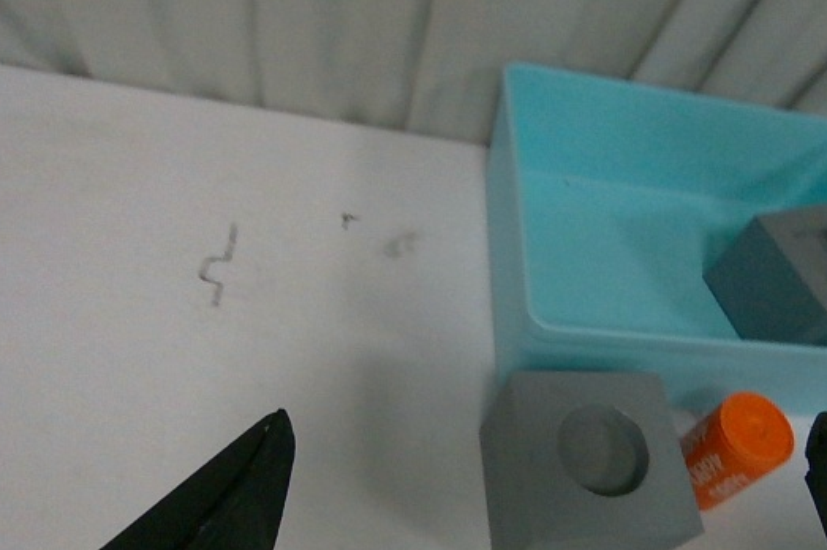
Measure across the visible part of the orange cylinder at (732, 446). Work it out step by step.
True size ≈ 4.3 cm
Opposite edges: (711, 413), (754, 481)
Size in pixels = √((754 − 711)² + (481 − 413)²) = 80 px
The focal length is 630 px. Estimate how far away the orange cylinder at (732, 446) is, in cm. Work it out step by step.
Distance from the camera = focal length × true size ÷ size in pixels = 630 × 4.3 ÷ 80 = 33.9 cm
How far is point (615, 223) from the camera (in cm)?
54.2
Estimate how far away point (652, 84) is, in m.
0.501
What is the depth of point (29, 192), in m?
0.437
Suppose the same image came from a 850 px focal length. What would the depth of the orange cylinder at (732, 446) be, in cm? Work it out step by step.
Distance from the camera = focal length × true size ÷ size in pixels = 850 × 4.3 ÷ 80 = 45.7 cm
